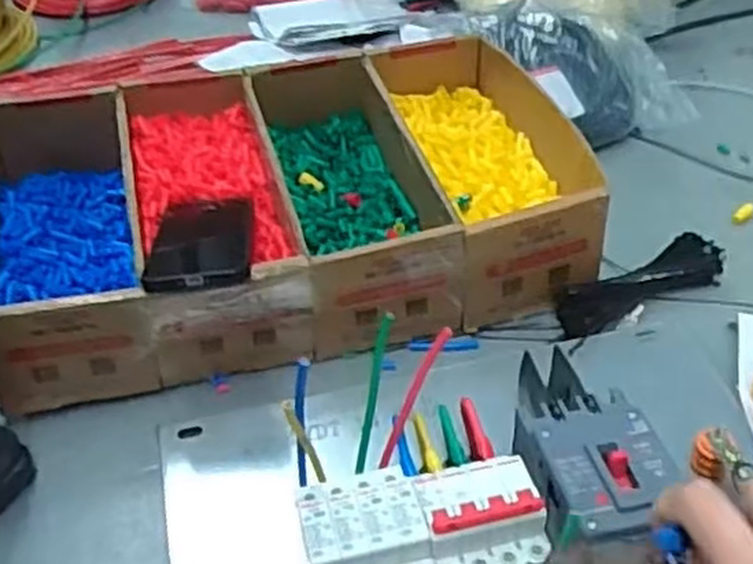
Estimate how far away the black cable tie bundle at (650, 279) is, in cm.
73.4
